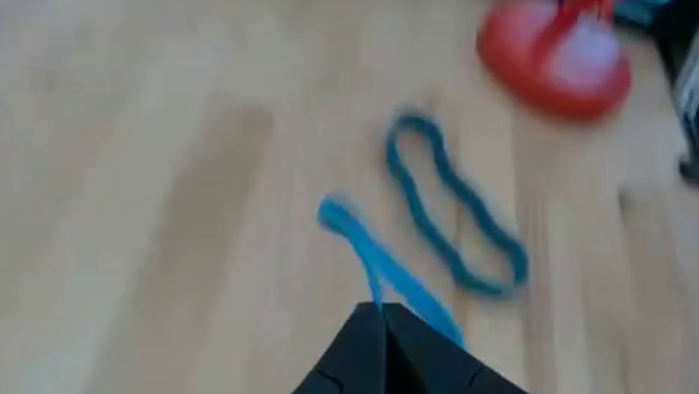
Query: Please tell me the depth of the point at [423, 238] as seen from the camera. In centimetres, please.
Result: The distance between the lens and the point at [423, 238] is 34.7 cm.
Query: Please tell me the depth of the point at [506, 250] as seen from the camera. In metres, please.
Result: In this image, the depth of the point at [506, 250] is roughly 0.361 m.
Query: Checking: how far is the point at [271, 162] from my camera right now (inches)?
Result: In camera coordinates, the point at [271, 162] has a depth of 13.6 in.
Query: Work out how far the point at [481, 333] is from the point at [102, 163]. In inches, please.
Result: The estimated distance from the point at [102, 163] to the point at [481, 333] is 10.1 in.
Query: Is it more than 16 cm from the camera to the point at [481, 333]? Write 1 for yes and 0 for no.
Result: 1
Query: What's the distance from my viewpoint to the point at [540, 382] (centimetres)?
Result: In camera coordinates, the point at [540, 382] has a depth of 31.1 cm.
